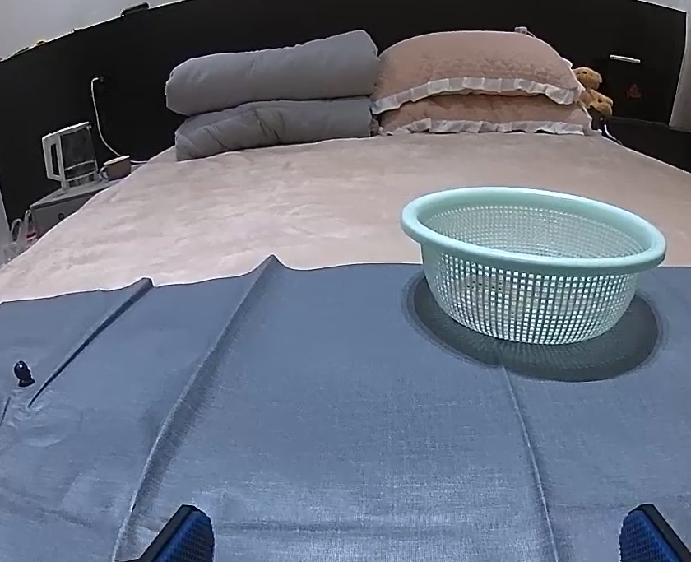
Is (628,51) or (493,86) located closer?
(493,86)

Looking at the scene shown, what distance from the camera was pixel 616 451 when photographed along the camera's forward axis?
0.237 metres

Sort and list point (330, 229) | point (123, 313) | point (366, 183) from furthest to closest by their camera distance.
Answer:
point (366, 183), point (330, 229), point (123, 313)

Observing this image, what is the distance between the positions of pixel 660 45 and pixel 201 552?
2331 mm

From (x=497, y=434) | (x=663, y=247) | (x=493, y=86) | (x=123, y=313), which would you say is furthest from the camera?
(x=493, y=86)

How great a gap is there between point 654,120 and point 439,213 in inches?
74.80

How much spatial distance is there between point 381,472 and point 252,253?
36.6cm

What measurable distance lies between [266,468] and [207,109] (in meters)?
1.397

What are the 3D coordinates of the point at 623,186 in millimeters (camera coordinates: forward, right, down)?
(799, 482, -186)

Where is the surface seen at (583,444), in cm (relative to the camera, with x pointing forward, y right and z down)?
(24.6, 13.0, 8.8)

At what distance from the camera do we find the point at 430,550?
199 millimetres

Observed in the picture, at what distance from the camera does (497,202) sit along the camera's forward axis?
464 mm

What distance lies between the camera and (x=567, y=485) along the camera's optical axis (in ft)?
0.724

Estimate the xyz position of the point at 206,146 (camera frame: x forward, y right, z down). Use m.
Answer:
(1.422, -0.412, -0.402)

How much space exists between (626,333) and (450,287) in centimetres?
14.7

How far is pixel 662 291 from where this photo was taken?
1.343ft

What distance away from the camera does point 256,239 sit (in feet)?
2.002

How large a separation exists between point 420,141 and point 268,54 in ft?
1.765

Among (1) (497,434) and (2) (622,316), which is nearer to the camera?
(1) (497,434)

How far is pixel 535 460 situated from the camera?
0.785 ft

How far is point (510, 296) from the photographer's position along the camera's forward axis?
1.036 feet

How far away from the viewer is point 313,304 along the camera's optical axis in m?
0.420

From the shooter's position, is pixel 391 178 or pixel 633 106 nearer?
pixel 391 178
